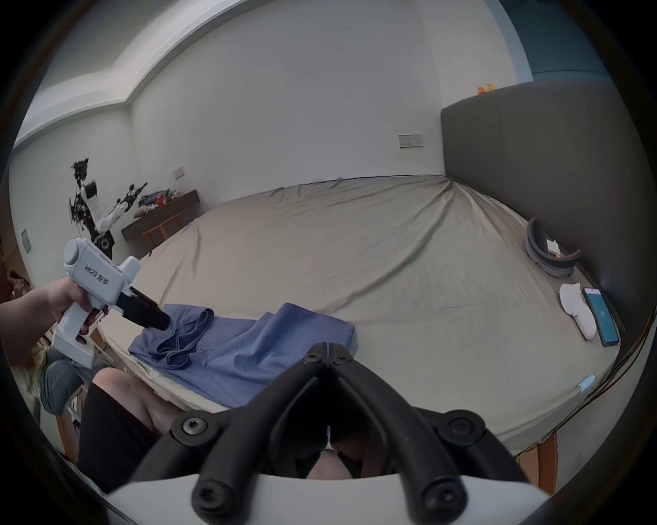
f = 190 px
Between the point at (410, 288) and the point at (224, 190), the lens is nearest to the point at (410, 288).
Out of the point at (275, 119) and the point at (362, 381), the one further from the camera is the point at (275, 119).
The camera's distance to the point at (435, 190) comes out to 82.2 centimetres.
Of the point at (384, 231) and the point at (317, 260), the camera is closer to the point at (317, 260).
